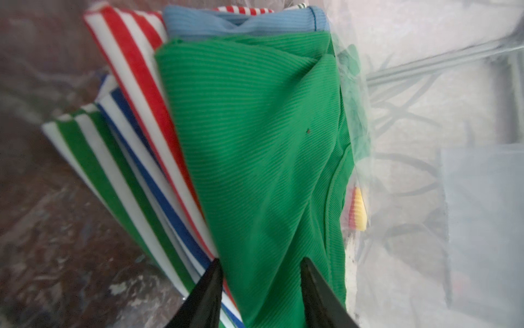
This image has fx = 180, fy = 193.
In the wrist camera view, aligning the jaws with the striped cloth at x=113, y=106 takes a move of 54 mm to the left and 75 mm up.
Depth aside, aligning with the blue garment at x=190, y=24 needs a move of 27 mm to the left and 100 mm up.
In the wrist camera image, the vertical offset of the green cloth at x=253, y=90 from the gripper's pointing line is 78 mm up.
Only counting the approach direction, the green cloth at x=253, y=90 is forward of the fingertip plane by 26 mm.
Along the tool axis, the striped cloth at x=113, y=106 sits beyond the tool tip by 6 mm.
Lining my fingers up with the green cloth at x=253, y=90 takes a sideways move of 3 mm to the left.
